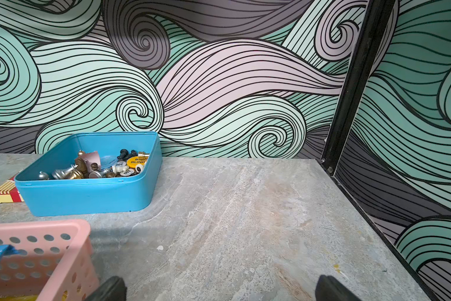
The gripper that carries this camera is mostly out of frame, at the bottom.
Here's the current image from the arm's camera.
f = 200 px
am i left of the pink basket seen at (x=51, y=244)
no

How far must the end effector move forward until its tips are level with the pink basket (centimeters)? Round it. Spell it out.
eight centimetres

